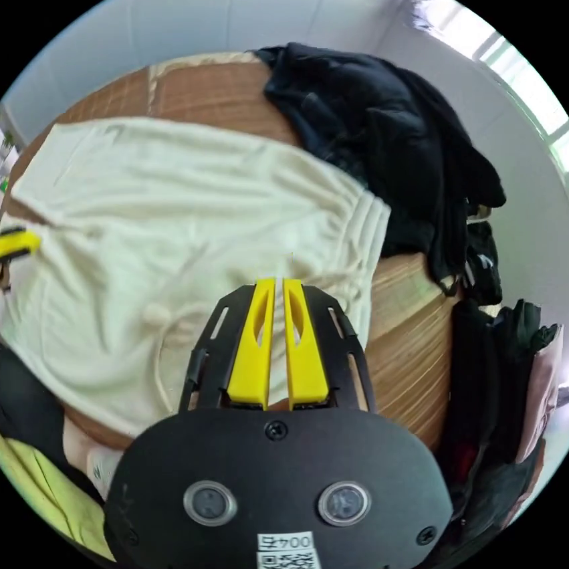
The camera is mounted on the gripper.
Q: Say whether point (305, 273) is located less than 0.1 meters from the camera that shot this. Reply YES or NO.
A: NO
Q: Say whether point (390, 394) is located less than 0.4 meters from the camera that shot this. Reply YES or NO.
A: YES
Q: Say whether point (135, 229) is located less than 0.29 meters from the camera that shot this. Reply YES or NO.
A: YES
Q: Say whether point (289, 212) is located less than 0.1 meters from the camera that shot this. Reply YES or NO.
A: NO
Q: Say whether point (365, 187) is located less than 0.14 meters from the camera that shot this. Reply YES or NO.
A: NO
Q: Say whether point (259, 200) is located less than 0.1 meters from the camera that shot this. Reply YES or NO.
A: NO
